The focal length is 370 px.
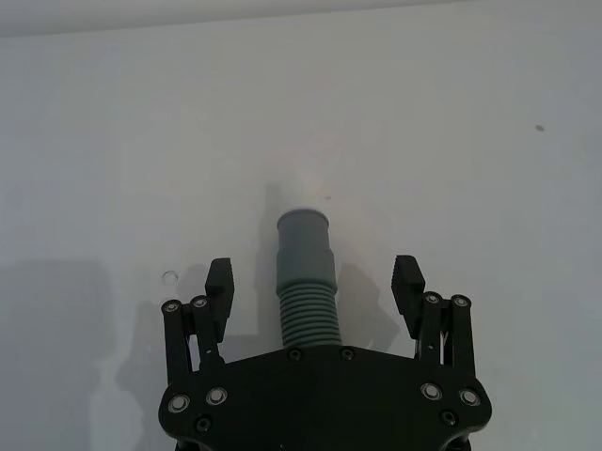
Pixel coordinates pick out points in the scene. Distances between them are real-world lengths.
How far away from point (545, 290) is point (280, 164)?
16.1cm

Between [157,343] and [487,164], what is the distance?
219 mm

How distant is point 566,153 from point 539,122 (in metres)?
0.03

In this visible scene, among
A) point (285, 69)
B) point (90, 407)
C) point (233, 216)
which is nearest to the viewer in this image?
point (90, 407)

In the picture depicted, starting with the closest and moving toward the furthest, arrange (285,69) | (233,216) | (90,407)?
(90,407) → (233,216) → (285,69)

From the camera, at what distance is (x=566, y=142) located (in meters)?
0.26

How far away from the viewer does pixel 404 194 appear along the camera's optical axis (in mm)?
218

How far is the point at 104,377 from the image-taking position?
0.16 metres

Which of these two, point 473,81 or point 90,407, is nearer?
point 90,407

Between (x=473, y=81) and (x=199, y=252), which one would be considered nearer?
(x=199, y=252)

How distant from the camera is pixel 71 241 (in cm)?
18.7

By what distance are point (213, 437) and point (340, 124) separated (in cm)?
19.6

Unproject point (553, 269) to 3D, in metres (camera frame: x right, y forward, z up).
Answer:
(0.141, 0.203, -0.024)

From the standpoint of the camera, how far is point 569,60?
31.8cm

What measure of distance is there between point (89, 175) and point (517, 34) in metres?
0.37

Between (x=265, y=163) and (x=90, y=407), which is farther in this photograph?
(x=265, y=163)

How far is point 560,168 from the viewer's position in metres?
0.25

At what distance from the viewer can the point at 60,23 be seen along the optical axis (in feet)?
0.86

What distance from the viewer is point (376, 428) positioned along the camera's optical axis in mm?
95

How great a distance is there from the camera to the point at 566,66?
313 mm

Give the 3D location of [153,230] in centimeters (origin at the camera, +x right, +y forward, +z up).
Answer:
(-7.6, 19.1, -0.2)

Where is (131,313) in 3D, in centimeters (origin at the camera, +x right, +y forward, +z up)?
(-7.8, 16.9, -4.0)

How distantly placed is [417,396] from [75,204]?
0.19 m
